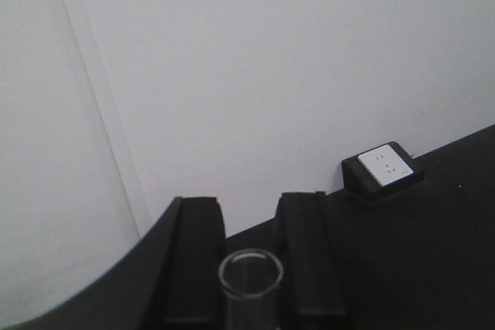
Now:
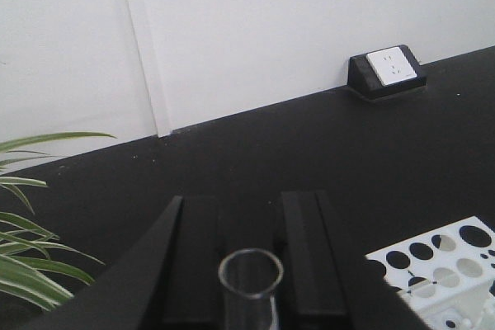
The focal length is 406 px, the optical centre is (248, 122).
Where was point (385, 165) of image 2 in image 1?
[400, 279]
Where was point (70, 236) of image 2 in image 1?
out of view
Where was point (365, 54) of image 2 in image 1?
[357, 156]
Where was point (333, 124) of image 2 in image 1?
hidden
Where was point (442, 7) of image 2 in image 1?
[423, 100]
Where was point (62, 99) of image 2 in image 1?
[46, 248]
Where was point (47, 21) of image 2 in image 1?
[29, 170]
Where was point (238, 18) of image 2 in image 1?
[223, 139]
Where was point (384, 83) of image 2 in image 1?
[382, 184]
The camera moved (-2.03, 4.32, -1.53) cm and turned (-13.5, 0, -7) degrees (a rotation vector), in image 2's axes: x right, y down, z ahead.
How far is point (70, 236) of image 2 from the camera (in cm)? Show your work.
Same point in image 1: out of view, so can't triangulate
Depth ~ 60.2 cm
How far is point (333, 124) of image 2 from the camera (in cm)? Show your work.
Same point in image 1: hidden, so can't triangulate
Depth ~ 81.1 cm
